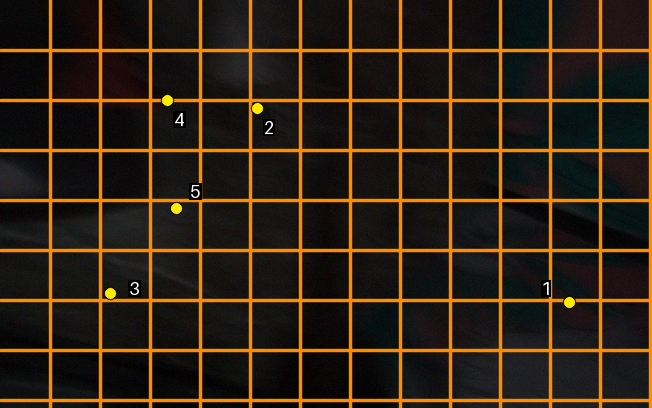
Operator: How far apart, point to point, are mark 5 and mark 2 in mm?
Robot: 135 millimetres.
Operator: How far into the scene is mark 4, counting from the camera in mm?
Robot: 208 millimetres.
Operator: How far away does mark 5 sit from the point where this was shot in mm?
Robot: 250 millimetres.
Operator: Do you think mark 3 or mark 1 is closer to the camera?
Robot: Mark 3.
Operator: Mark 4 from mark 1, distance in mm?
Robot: 722 millimetres.
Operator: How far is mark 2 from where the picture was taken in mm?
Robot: 247 millimetres.
